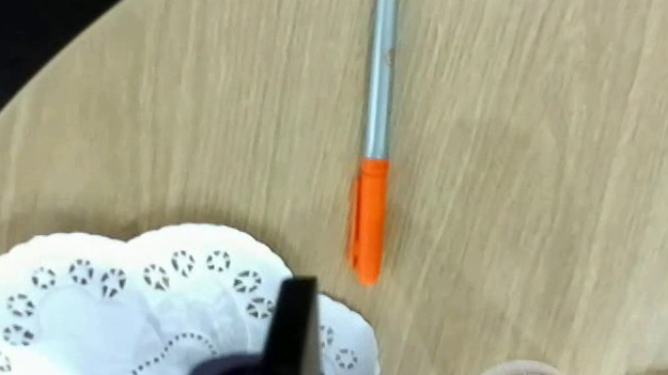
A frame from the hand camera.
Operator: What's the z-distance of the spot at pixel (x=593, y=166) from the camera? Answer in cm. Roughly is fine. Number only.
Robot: 38
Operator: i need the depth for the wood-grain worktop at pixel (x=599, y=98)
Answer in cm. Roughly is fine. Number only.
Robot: 37
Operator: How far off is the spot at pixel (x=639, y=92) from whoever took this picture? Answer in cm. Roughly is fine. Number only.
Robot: 37
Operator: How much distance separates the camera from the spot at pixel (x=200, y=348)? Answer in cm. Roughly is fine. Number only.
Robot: 41
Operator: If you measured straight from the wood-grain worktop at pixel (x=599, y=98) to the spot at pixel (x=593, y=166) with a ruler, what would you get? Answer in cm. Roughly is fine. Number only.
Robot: 3
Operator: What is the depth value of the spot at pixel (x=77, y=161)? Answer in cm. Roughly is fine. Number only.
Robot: 38
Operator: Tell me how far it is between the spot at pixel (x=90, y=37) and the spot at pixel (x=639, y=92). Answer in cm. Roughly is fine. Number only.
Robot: 26
